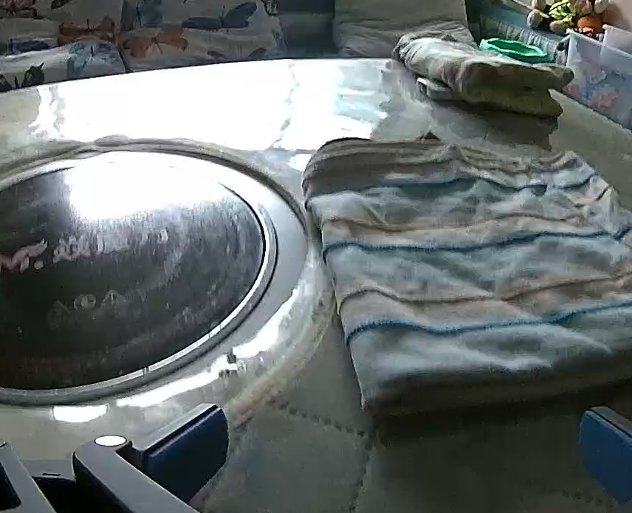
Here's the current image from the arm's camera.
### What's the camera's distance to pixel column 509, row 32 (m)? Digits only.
2.046

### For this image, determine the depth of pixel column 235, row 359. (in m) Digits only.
0.242

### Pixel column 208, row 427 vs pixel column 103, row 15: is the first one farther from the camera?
No.

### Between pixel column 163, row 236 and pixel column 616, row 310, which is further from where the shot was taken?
pixel column 163, row 236

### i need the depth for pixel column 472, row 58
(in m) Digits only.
0.558

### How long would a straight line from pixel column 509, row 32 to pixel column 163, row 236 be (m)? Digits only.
2.143

